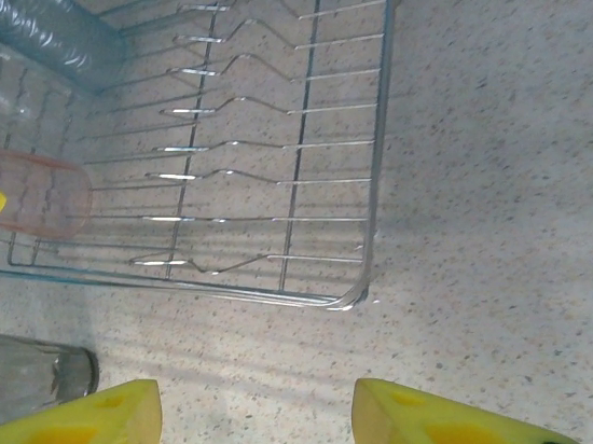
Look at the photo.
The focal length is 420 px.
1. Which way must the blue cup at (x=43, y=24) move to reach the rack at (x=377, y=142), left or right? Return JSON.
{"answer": "right"}
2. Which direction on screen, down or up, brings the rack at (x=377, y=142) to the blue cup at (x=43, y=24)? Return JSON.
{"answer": "up"}
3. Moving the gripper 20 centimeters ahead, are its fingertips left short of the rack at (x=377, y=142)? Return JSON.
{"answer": true}
